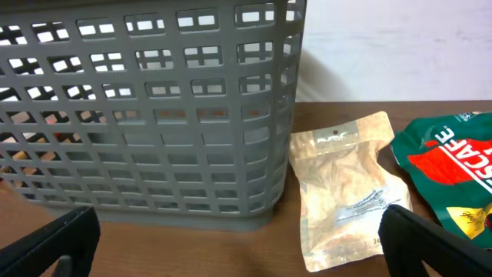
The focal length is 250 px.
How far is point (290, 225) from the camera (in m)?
0.300
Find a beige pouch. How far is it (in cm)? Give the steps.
Position in the image: (346, 188)
Endpoints: (300, 203), (399, 178)
Size in pixels = √((399 − 300)² + (203 − 178)²) = 102 px
Actual size ≈ 11.1 cm
Depth = focal length × actual size / size in pixels = 250 × 11.1 / 102 = 27.2 cm
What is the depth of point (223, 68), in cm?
16.8
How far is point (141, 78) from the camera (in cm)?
17.9
